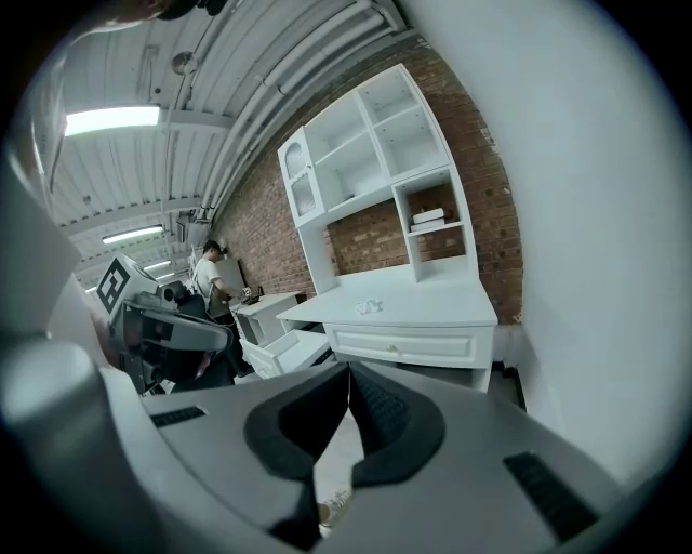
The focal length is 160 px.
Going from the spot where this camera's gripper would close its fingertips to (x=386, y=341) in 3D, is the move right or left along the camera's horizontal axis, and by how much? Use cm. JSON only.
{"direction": "right", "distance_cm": 13.1}

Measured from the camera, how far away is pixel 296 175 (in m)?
0.966

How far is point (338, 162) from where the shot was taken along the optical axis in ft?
3.040

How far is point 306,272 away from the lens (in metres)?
1.667

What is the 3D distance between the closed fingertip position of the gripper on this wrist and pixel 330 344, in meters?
0.646

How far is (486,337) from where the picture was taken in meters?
0.346

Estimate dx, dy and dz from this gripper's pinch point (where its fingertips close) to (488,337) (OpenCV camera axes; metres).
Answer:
(0.372, 0.094, 0.236)

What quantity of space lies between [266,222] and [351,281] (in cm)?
140.1

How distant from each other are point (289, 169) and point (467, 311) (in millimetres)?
1324

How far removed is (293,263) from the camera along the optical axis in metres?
1.746

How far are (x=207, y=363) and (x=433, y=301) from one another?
0.628m

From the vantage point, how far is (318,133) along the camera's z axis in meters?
0.918

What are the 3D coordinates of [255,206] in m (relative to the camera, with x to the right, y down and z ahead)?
(-1.256, -1.004, 1.890)

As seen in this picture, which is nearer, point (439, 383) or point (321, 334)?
point (439, 383)

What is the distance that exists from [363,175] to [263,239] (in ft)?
5.243

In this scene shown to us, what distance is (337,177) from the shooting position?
104.8 cm

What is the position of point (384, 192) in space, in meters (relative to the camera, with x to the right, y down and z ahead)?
(0.183, -0.474, 0.794)

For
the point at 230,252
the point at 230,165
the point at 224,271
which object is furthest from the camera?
the point at 230,252

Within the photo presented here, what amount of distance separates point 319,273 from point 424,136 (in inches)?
44.61

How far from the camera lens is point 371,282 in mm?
1109

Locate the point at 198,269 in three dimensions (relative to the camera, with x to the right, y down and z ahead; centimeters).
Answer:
(-157.4, -11.8, 133.7)

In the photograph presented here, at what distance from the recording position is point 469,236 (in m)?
0.591

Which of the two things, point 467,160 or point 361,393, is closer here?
point 361,393

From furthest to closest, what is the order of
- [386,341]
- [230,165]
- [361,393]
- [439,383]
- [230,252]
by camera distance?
1. [230,252]
2. [230,165]
3. [386,341]
4. [361,393]
5. [439,383]

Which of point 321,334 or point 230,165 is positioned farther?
point 230,165

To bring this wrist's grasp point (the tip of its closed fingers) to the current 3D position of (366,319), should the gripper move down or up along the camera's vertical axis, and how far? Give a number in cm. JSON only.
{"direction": "down", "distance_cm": 8.2}

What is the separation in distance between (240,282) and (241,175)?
1.745 metres
